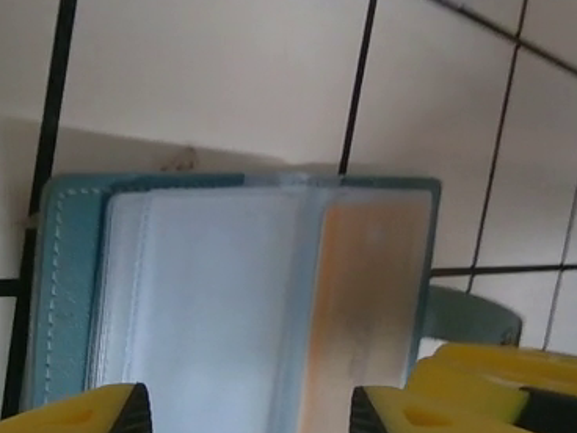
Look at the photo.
- depth to the card holder at x=65, y=278: 12.2 cm
- measured depth of the orange card at x=362, y=309: 20.4 cm
- Distance (the orange card at x=362, y=309, the card holder at x=65, y=278): 10.8 cm
- the spot at x=90, y=52 z distance from camera: 13.1 cm
- dist the spot at x=154, y=40 to the spot at x=463, y=184: 15.6 cm
- straight-line distance the spot at x=90, y=52 to the spot at x=240, y=49: 4.3 cm
- nearest pick (the spot at x=341, y=371, the spot at x=154, y=40): the spot at x=154, y=40
